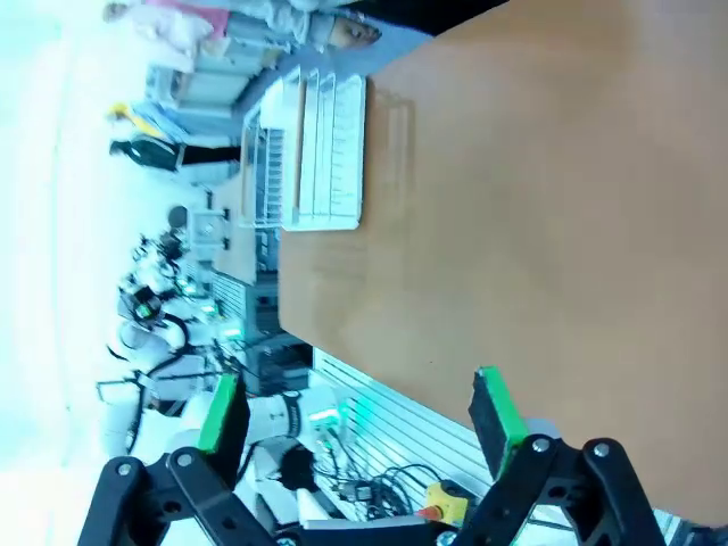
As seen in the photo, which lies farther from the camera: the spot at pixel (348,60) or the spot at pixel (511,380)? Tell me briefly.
The spot at pixel (348,60) is deeper.

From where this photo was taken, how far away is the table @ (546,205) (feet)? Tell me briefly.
I'd estimate 1.5 feet.

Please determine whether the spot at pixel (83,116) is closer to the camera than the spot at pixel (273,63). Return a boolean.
True

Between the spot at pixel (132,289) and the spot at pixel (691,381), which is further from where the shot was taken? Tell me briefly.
I'd go with the spot at pixel (132,289).

